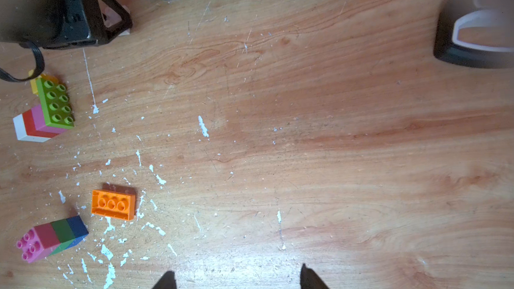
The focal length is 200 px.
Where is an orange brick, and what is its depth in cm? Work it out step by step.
Position in the image: (112, 205)
Opposite edges: (111, 217), (115, 192)
Size in pixels = sqrt((115 - 111)**2 + (217 - 192)**2) = 25 px
Actual size ~ 3.3 cm
Depth = focal length * actual size / size in pixels = 200 * 3.3 / 25 = 26.4 cm
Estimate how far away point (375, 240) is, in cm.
21.3
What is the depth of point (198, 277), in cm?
26.0
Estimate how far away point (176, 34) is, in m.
0.265
